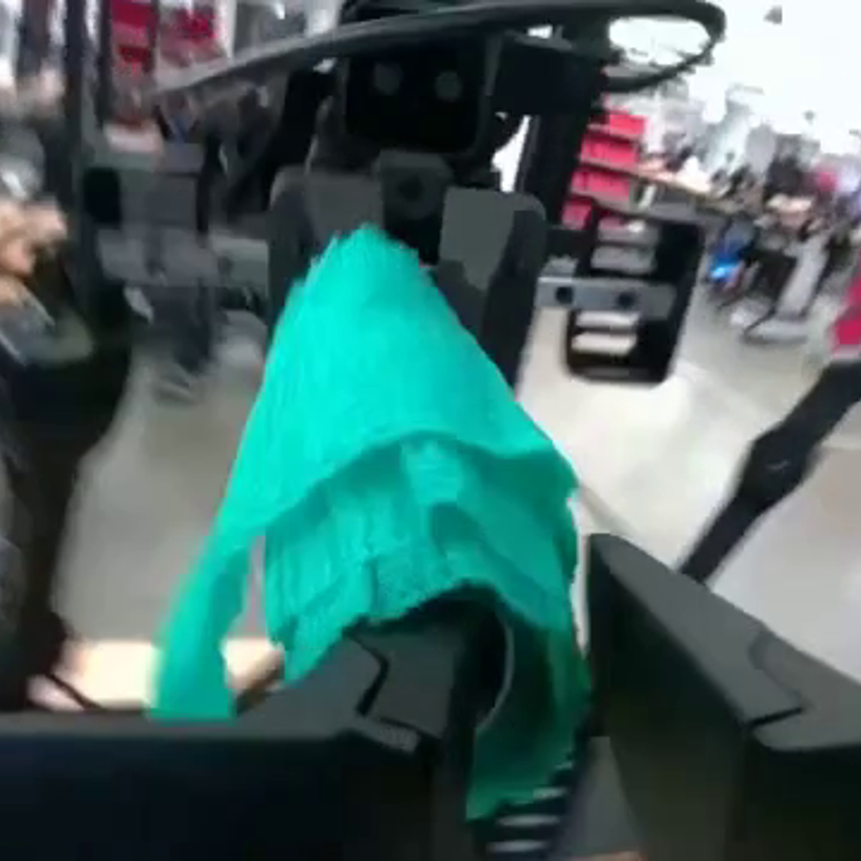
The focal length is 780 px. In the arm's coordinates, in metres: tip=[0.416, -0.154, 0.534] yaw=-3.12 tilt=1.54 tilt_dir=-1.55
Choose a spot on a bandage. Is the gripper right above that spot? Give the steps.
Bandage: at (400, 458)
Spot straight below the gripper: (533, 572)
Gap right in the image ≈ -0.021 m
Gap up in the image ≈ -0.003 m
Image right, in the arm's axes = (cos(yaw), sin(yaw)) = (cos(-3.12), sin(-3.12)) = (-1.000, -0.022)
Image up, in the arm's axes = (-sin(yaw), cos(yaw)) = (0.022, -1.000)
Move = gap right * image right + gap up * image up = -0.021 * (-1.000, -0.022) + (-0.003) * (0.022, -1.000) = (0.021, 0.003) m
Goal = tip + move = (0.416, -0.154) + (0.021, 0.003) = (0.437, -0.151) m
Length of the move = sqrt(0.021^2 + 0.003^2) = 0.021 m
Lined up (within 0.02 m)? 0.021 >= 0.02, so no
